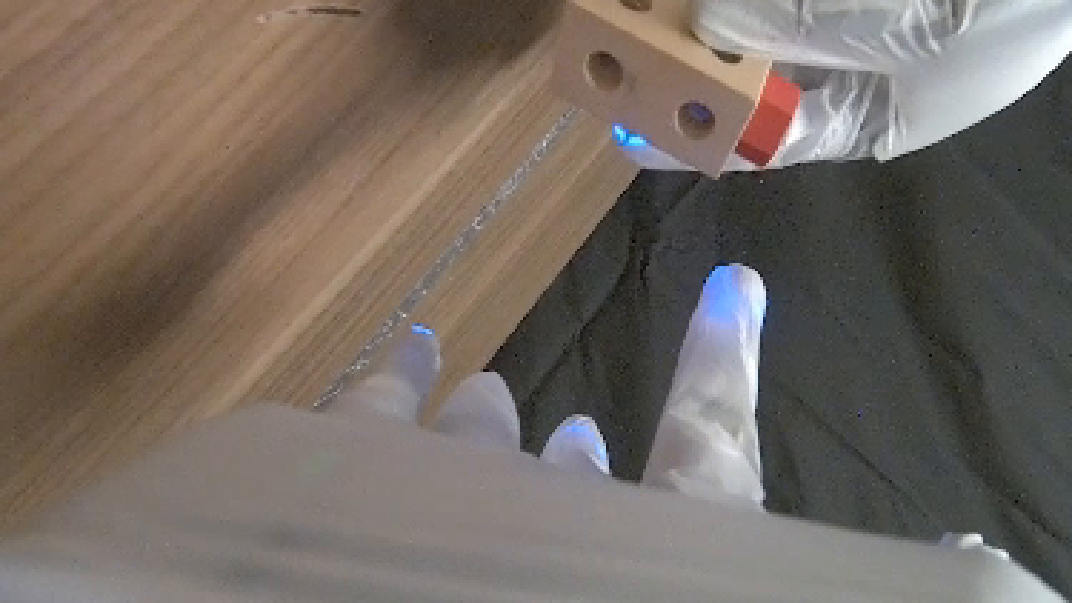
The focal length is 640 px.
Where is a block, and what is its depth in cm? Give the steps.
Location: (661, 72)
Opposite edges: (567, 1), (773, 159)
Span in the image = √((773 − 567)² + (159 − 1)²) = 260 px
Real span ≈ 7.4 cm
Distance from the camera = focal length × real span ÷ span in the image = 640 × 7.4 ÷ 260 = 18.2 cm
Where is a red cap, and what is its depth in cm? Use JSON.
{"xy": [761, 110], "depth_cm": 19.1}
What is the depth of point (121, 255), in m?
0.173
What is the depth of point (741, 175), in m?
0.725
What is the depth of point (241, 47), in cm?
16.6
